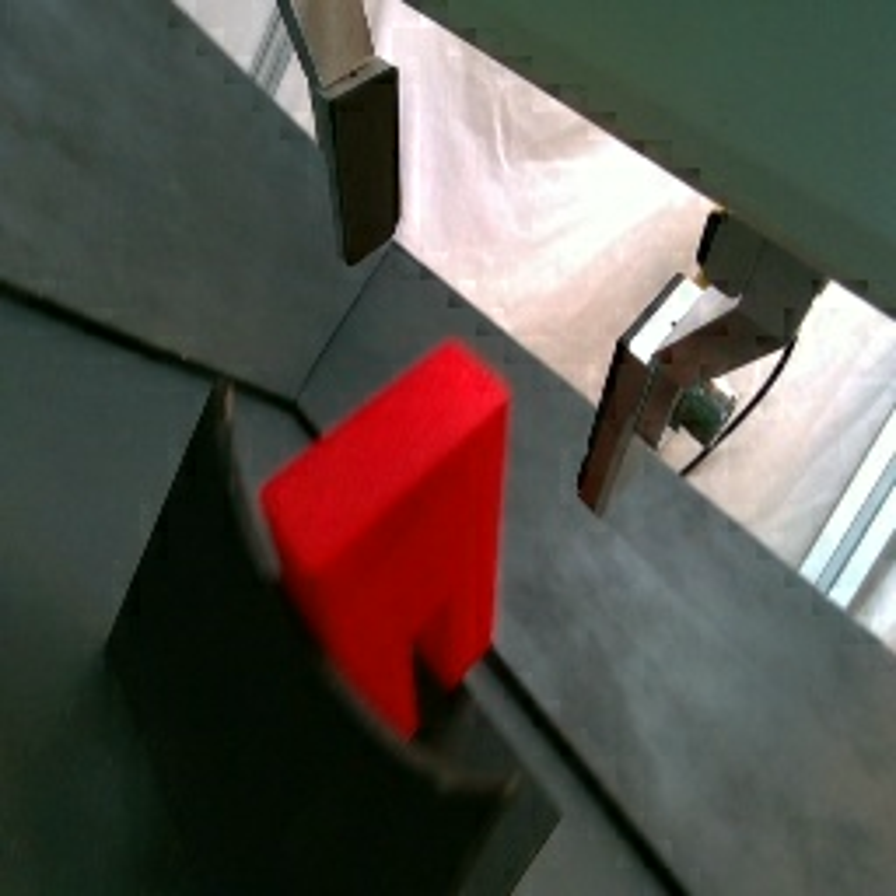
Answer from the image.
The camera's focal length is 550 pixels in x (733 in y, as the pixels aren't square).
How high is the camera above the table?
approximately 0.124m

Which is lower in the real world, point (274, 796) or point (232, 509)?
point (274, 796)

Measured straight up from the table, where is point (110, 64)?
approximately 0.109m

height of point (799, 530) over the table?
approximately 0.173m

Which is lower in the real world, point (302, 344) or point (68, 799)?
point (68, 799)

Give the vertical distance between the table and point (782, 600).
approximately 0.127m

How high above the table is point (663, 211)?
approximately 0.314m

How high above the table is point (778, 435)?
approximately 0.217m

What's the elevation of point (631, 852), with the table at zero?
approximately 0.000m

